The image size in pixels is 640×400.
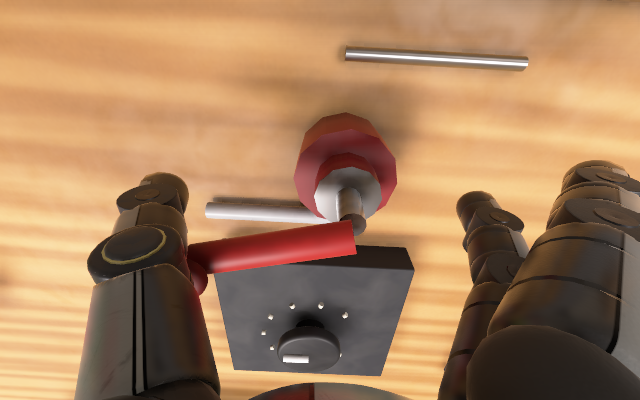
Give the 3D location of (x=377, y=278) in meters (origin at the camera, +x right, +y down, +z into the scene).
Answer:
(0.057, 0.078, 0.264)

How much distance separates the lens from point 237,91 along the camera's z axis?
0.689ft

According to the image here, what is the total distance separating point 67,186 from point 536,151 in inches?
17.16

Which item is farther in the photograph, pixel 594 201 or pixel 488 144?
pixel 488 144

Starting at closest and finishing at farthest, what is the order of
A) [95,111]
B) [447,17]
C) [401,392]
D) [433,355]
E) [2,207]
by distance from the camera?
[447,17] < [95,111] < [2,207] < [433,355] < [401,392]

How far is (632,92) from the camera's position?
0.676ft

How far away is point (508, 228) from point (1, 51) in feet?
1.171

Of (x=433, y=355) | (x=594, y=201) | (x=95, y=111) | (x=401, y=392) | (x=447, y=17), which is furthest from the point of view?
(x=401, y=392)

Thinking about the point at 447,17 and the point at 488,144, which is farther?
the point at 488,144

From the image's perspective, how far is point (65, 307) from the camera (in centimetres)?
34.9

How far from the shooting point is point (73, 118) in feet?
0.731

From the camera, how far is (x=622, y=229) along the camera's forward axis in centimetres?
7.0

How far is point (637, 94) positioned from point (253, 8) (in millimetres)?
299

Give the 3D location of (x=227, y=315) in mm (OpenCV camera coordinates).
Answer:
(-104, 130, 297)

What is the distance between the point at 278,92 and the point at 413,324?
0.333 metres

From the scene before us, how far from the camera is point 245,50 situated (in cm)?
19.5

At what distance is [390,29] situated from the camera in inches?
7.38

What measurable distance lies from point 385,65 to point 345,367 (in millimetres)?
355

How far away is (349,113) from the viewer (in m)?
0.217

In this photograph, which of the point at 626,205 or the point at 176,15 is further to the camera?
the point at 176,15

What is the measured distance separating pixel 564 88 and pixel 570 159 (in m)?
0.067

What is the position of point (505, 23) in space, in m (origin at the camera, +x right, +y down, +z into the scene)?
(0.130, -0.123, 0.185)

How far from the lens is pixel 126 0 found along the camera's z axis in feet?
0.595
